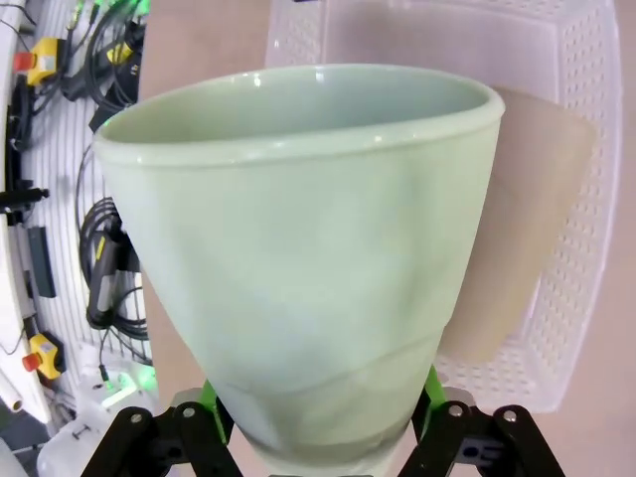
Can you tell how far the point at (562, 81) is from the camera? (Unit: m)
That's 0.207 m.
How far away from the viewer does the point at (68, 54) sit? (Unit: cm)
The camera is 43.6 cm from the point at (68, 54).
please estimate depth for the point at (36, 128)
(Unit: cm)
54.9 cm or so.
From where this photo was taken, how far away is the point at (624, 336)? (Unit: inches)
It's 8.9 in away.
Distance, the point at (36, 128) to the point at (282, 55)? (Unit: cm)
About 68.0 cm, straight-line.
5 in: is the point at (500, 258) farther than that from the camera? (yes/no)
yes
